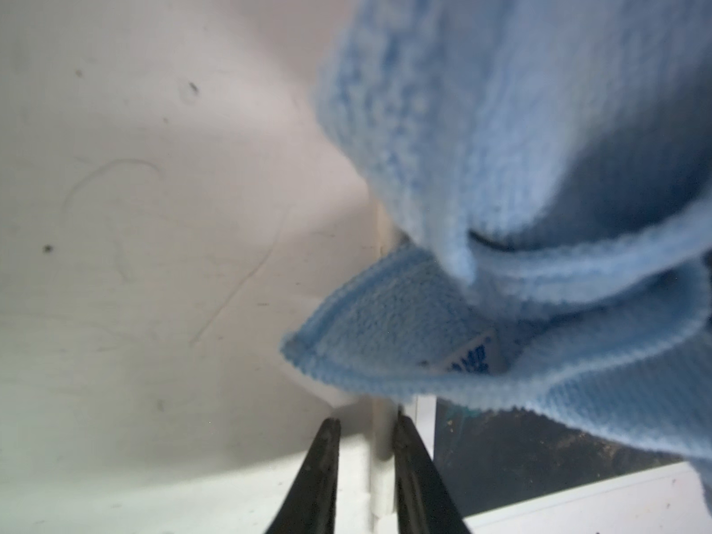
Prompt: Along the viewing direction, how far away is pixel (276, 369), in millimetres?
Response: Maybe 89 millimetres.

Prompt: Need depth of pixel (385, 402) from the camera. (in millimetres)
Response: Looks like 97 millimetres.

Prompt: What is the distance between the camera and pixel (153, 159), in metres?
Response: 0.067 metres or so.

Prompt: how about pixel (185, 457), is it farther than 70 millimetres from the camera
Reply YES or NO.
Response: YES.

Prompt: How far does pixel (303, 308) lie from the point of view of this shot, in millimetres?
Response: Approximately 84 millimetres.

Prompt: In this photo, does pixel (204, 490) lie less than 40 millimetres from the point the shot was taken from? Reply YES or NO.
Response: NO.

